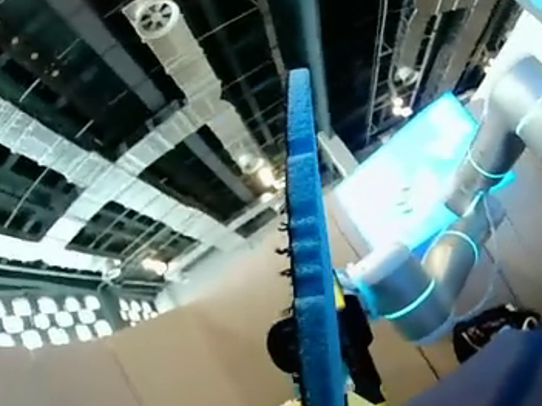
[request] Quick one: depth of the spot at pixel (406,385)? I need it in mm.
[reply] 1925 mm
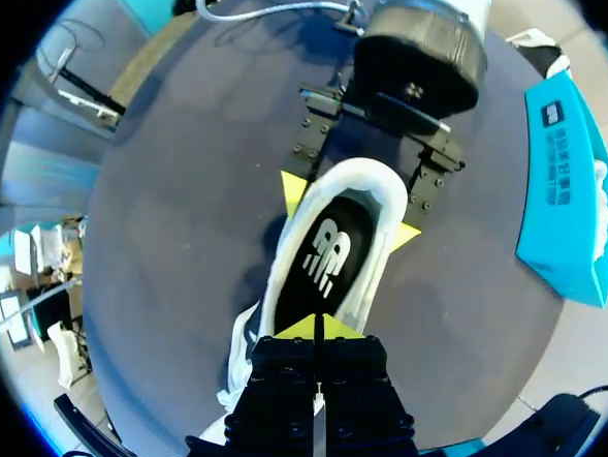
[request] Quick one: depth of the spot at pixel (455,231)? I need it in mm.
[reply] 206 mm
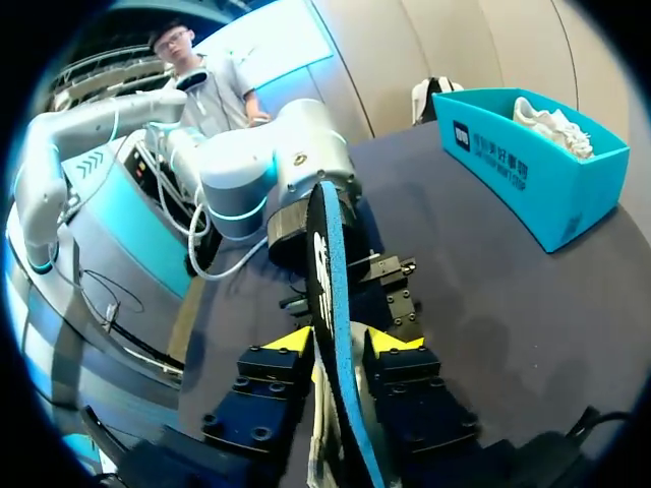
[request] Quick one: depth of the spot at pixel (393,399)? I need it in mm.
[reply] 63 mm
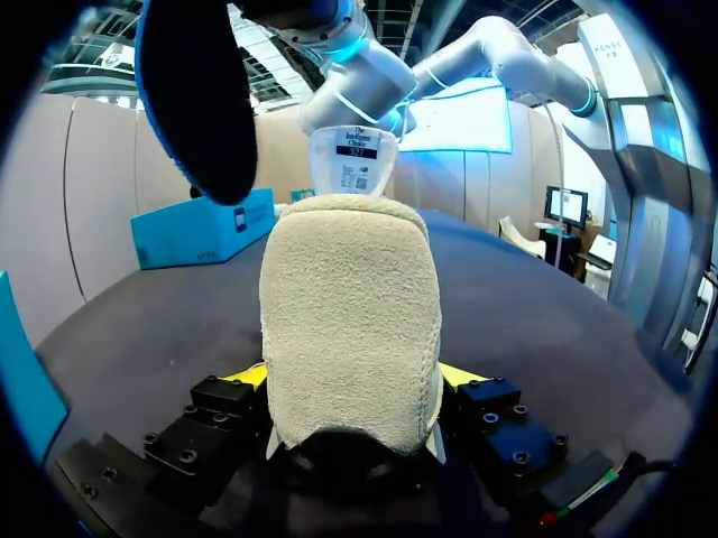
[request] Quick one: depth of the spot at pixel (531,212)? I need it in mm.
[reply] 1966 mm
